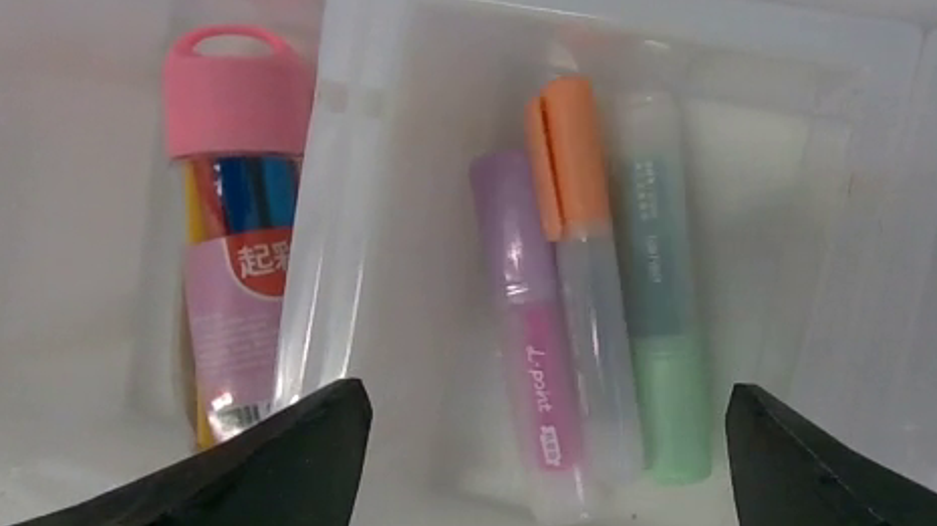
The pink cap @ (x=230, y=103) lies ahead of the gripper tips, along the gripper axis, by 11.0 cm.
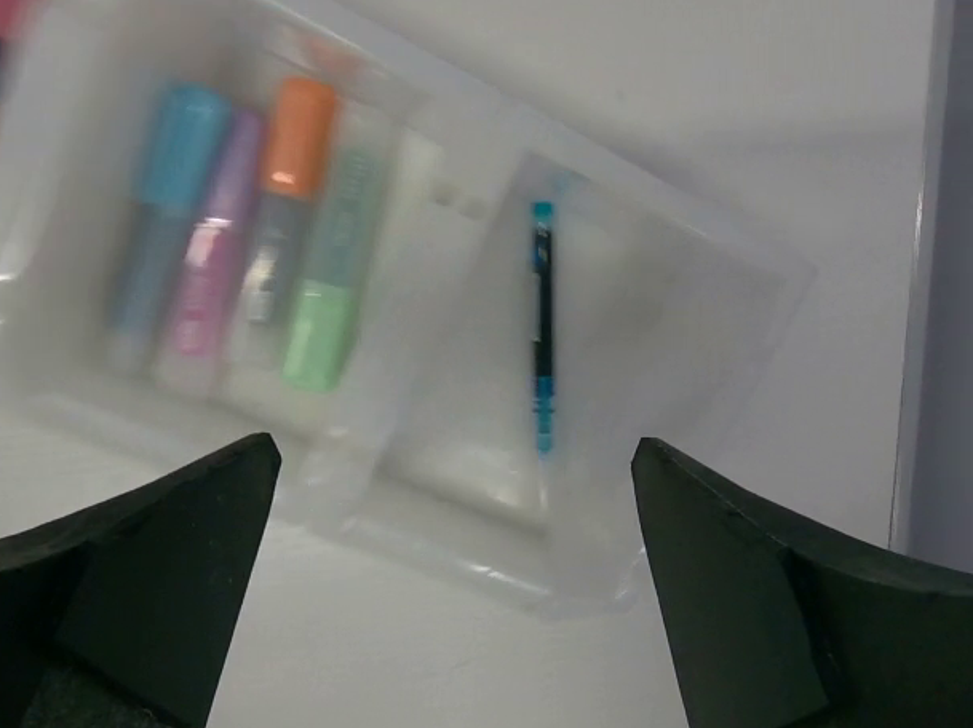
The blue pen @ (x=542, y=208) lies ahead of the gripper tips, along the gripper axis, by 14.3 cm.
